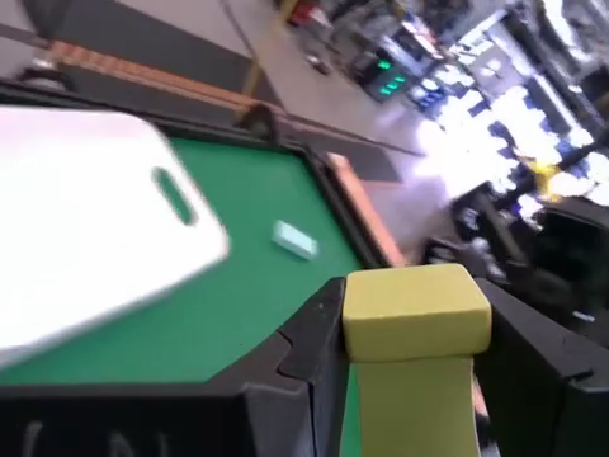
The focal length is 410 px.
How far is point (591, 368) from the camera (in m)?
0.061
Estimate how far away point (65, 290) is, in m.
0.298
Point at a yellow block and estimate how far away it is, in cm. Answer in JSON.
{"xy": [416, 311], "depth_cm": 8.5}
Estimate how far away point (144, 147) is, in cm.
34.2
